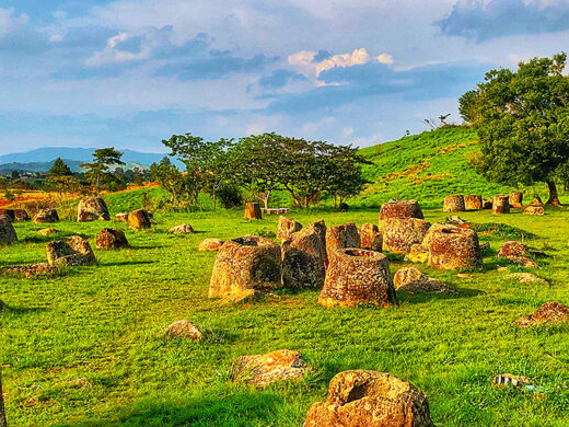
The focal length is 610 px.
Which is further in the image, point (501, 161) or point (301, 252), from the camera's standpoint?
point (501, 161)

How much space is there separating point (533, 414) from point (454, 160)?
67.4m

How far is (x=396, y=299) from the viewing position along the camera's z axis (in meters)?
14.5

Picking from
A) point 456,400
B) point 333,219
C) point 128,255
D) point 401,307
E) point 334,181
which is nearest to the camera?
point 456,400

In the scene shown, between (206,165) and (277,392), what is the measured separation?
42887mm

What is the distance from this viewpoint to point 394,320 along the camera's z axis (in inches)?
507

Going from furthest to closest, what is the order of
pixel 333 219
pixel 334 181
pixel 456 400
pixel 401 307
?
pixel 334 181
pixel 333 219
pixel 401 307
pixel 456 400

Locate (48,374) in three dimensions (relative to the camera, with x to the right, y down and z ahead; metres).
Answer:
(-3.87, 2.67, 10.03)

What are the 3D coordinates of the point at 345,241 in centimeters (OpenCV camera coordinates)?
(212, 98, 2088)

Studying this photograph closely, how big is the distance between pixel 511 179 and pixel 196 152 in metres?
25.9

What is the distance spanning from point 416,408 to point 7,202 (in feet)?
229

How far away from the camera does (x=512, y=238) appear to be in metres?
26.1

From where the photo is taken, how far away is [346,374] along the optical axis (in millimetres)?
5780

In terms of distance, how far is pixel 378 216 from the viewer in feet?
134

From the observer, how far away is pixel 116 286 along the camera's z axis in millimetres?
17840

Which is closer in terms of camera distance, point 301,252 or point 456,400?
point 456,400

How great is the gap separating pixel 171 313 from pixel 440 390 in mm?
7649

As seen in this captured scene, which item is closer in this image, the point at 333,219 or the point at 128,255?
the point at 128,255

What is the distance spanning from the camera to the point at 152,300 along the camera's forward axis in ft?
52.3

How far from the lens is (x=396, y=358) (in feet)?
32.7

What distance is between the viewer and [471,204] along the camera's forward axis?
1693 inches

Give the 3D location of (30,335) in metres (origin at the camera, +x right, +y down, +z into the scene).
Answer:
(-5.08, 2.46, 12.27)

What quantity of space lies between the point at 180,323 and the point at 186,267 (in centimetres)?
906
